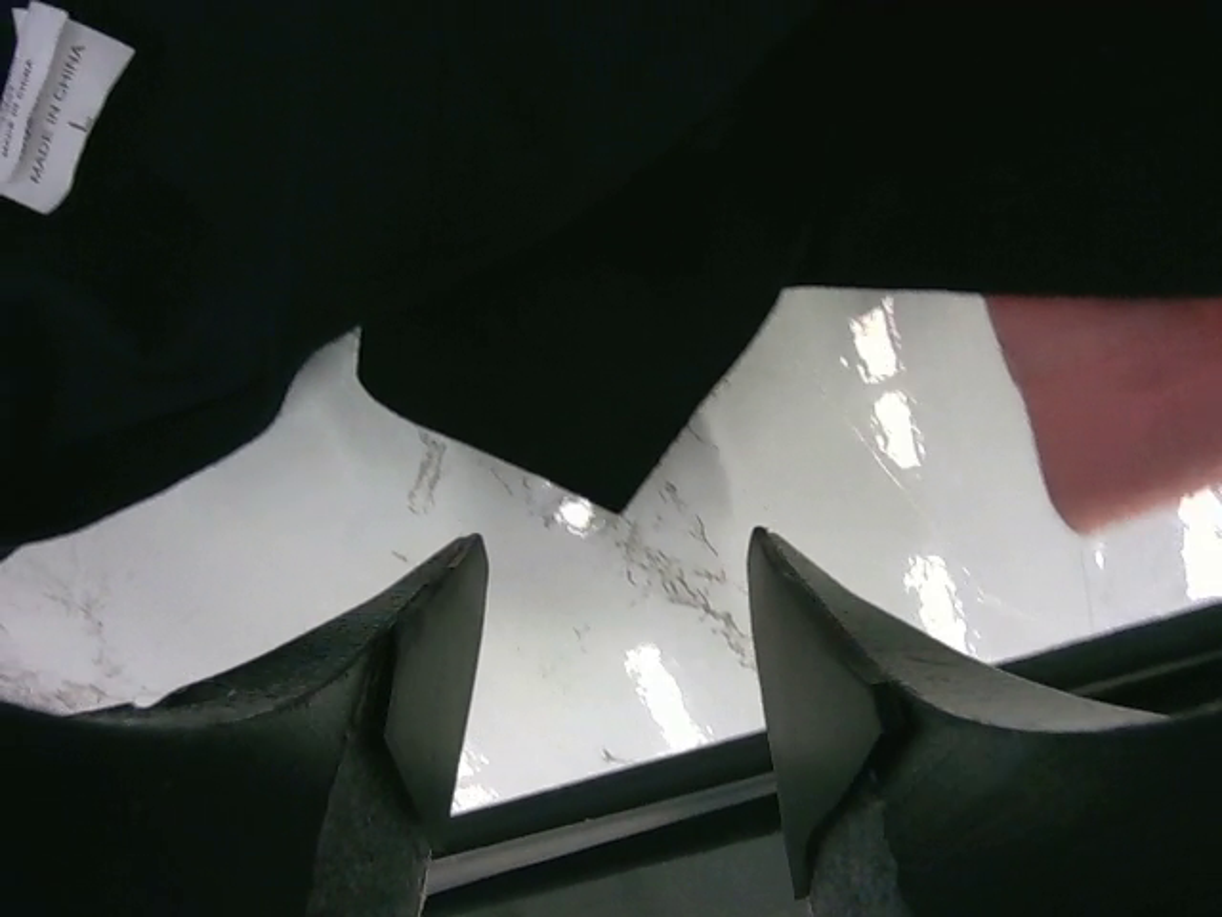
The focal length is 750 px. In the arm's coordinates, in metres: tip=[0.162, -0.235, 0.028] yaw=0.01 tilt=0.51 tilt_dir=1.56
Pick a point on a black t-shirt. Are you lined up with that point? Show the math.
Black t-shirt: pixel (611, 440)
Where the gripper would land: (613, 516)
Error right in the picture ≈ 0.000 m
Error up in the picture ≈ 0.019 m
Picture right, in the arm's axes = (cos(yaw), sin(yaw)) = (cos(0.01), sin(0.01)) = (1.000, 0.010)
Picture up, in the arm's axes = (-sin(yaw), cos(yaw)) = (-0.010, 1.000)
Move = error right × picture right + error up × picture up = 0.000 × (1.000, 0.010) + 0.019 × (-0.010, 1.000) = (0.000, 0.019) m
Goal = tip + move = (0.162, -0.235) + (0.000, 0.019) = (0.162, -0.216) m
Distance to move = √(0.000² + 0.019²) = 0.019 m
Lined up (within 0.02 m)? 0.019 < 0.02, so yes
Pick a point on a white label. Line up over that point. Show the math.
White label: pixel (62, 106)
Where the gripper would land: (613, 516)
Error right in the picture ≈ -0.094 m
Error up in the picture ≈ 0.083 m
Picture right, in the arm's axes = (cos(yaw), sin(yaw)) = (cos(0.01), sin(0.01)) = (1.000, 0.010)
Picture up, in the arm's axes = (-sin(yaw), cos(yaw)) = (-0.010, 1.000)
Move = error right × picture right + error up × picture up = -0.094 × (1.000, 0.010) + 0.083 × (-0.010, 1.000) = (-0.095, 0.082) m
Goal = tip + move = (0.162, -0.235) + (-0.095, 0.082) = (0.067, -0.153) m
Distance to move = √((-0.095)² + 0.082²) = 0.125 m
Already lined up (within 0.02 m)? 0.125 ≥ 0.02, so no
